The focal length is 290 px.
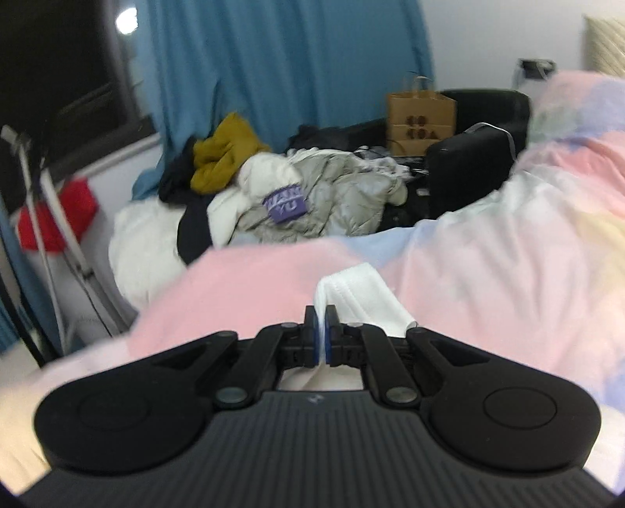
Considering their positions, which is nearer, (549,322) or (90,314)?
(549,322)

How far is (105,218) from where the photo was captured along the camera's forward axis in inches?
40.47

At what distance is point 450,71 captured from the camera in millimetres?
1306

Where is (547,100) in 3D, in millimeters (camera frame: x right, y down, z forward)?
(661, -421, 569)

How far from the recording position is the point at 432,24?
3.943 feet

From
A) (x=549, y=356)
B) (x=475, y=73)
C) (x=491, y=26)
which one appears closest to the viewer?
(x=549, y=356)

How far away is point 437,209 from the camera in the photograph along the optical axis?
2.614ft

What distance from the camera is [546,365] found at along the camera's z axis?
0.510 ft

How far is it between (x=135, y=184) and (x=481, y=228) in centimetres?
110.4

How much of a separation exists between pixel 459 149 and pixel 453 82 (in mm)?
971

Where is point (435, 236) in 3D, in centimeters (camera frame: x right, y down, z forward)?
(12.8, -1.0, 30.2)

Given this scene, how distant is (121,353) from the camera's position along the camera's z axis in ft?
0.79

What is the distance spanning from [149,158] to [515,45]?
1.73m

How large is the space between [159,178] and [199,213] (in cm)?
33.4

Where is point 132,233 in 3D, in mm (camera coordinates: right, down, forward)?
(-561, -37, 749)

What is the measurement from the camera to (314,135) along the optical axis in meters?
0.96

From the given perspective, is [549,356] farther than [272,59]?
No

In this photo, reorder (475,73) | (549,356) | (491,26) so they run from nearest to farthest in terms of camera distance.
(549,356) → (491,26) → (475,73)

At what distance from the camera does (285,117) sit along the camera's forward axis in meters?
1.21

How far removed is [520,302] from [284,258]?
0.22m

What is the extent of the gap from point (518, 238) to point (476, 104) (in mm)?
1187

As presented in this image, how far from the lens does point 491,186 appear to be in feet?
2.66

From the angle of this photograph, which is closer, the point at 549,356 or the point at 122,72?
the point at 549,356
